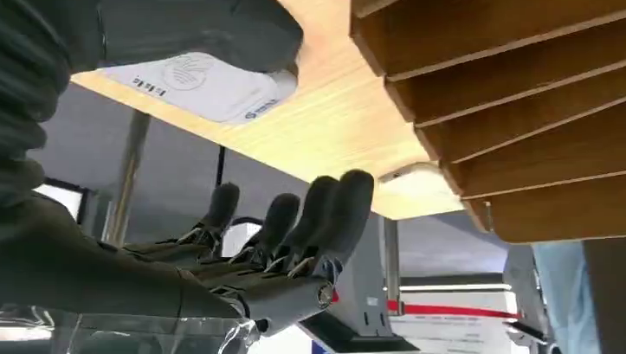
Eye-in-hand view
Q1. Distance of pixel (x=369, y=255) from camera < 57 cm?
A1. no

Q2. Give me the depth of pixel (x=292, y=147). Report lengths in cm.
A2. 40.7 cm

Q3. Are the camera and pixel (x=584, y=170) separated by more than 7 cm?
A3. yes

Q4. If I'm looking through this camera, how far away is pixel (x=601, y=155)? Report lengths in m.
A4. 0.156 m

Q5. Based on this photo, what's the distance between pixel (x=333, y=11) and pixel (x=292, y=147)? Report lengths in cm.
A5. 19.1 cm

